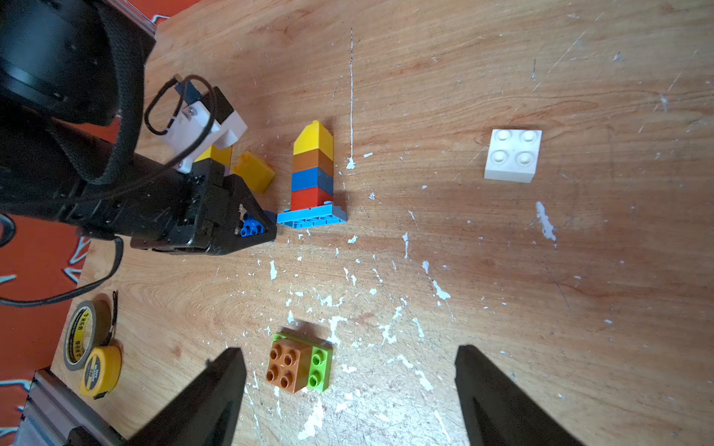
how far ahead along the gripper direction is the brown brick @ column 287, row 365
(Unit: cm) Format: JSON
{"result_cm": 7.5}
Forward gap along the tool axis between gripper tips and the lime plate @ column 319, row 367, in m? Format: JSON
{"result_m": 0.082}
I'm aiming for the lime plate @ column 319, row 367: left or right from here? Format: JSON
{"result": "left"}
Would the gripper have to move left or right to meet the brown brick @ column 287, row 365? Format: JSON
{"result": "left"}
